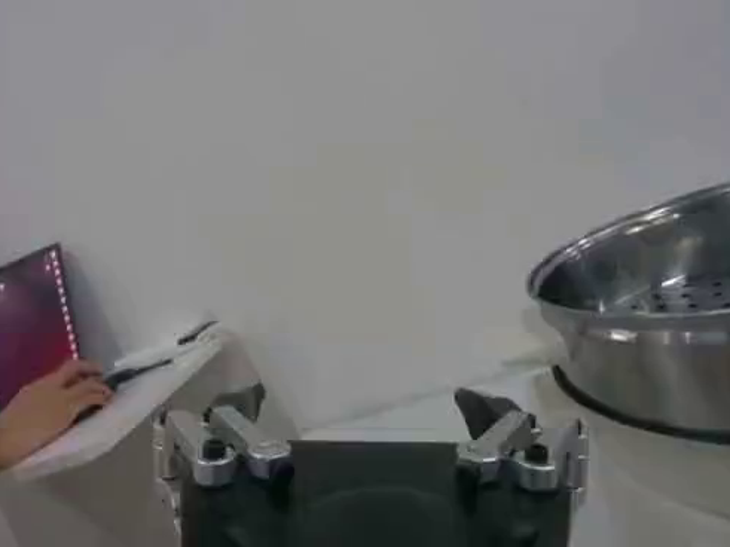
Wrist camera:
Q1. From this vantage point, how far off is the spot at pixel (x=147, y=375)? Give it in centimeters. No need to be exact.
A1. 68 cm

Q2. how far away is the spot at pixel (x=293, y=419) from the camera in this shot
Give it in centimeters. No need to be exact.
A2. 83 cm

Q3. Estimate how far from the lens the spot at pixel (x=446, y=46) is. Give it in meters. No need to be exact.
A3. 0.66 m

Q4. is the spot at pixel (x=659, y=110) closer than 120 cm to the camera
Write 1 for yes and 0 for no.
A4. 1

